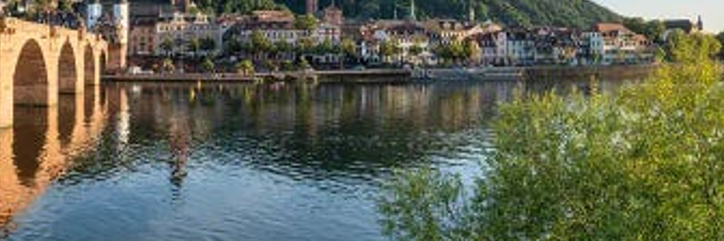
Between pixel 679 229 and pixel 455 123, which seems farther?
pixel 455 123

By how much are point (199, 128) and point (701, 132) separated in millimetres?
47515

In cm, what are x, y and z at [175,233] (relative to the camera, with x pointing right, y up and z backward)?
(-658, -402, -3054)

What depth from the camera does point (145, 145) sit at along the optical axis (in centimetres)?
5234

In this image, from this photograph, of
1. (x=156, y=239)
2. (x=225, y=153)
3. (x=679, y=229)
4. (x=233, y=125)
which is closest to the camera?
(x=679, y=229)

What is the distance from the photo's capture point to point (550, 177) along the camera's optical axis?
17587 mm

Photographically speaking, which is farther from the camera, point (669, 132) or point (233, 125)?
point (233, 125)

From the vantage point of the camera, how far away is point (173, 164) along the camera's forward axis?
45.3m

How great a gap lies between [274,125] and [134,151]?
16.8 metres

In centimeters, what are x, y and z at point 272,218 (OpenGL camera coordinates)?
(-345, -375, -3356)

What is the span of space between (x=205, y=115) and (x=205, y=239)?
140 feet

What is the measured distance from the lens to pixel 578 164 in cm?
1771

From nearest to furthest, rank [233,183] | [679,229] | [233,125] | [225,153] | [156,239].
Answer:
[679,229] → [156,239] → [233,183] → [225,153] → [233,125]

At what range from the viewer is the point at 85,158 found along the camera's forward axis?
46117 mm

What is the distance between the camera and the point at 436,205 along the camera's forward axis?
712 inches

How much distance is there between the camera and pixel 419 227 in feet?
58.7

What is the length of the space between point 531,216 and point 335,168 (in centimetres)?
2894

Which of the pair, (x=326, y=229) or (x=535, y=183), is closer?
(x=535, y=183)

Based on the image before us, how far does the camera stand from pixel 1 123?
5243 cm

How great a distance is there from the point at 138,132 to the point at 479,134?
2323 cm

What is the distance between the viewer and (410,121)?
70.1 m

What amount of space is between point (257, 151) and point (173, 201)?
614 inches

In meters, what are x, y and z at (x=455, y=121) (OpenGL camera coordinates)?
(7.03, -0.06, -70.94)
